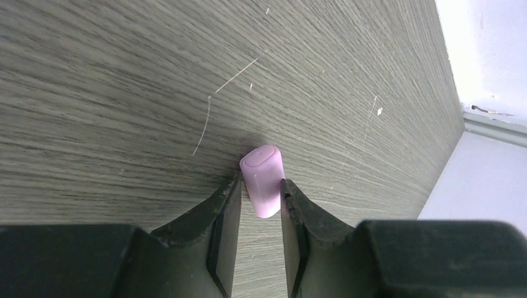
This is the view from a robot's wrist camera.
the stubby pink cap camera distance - 14.2 centimetres.
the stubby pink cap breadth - 2.1 centimetres.
